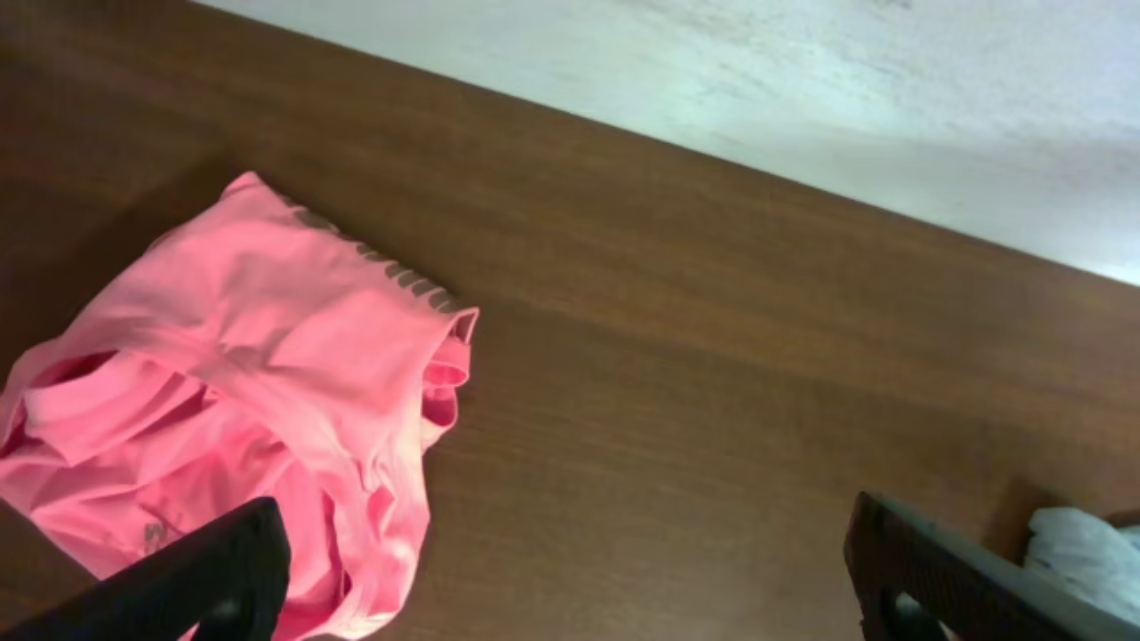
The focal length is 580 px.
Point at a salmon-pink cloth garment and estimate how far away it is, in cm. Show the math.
Position in the image: (252, 376)
Edges: (79, 316), (425, 528)
Size in the image = √((425 - 79)² + (528 - 316)²) = 406 px
Real size ≈ 21.5 cm
Depth = focal length × real size / size in the image = 580 × 21.5 / 406 = 30.7 cm
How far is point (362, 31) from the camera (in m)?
0.380
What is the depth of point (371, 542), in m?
0.320
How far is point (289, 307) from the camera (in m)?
0.307
